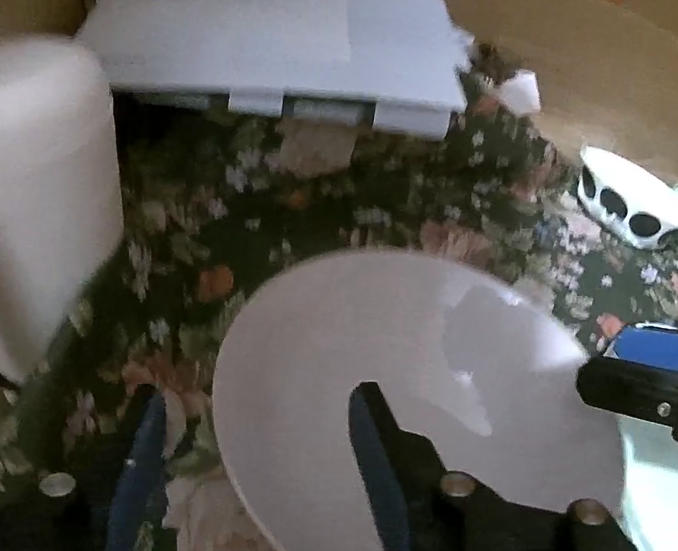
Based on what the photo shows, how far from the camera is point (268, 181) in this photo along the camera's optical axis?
29.3 cm

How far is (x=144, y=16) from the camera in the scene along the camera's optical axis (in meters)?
0.220

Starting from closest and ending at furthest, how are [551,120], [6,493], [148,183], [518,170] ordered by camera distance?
[6,493] < [148,183] < [518,170] < [551,120]

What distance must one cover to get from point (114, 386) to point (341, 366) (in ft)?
0.317

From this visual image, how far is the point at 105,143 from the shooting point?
14.1 cm

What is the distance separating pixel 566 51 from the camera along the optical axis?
1.295 ft

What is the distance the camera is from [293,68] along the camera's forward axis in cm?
20.8

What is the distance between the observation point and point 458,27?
38.3 cm

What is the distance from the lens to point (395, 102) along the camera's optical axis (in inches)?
8.17

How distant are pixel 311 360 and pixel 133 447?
105 millimetres

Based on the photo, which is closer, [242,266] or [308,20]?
[308,20]

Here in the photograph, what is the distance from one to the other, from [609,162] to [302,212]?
1.228ft

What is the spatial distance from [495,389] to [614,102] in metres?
0.411

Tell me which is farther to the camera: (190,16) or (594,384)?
(190,16)

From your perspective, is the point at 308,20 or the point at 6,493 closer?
the point at 6,493

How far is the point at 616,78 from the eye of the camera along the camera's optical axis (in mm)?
410

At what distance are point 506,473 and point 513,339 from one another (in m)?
0.060

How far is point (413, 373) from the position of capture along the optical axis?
20.6 centimetres

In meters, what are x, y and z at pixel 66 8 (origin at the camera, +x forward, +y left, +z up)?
(0.203, 0.151, 0.158)

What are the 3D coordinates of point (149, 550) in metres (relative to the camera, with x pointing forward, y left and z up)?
(0.145, 0.068, -0.106)

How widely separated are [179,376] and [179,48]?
16.6 cm

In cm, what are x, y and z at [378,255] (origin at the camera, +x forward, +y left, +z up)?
(20.6, -1.7, 0.9)

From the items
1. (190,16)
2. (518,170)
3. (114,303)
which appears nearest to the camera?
(114,303)
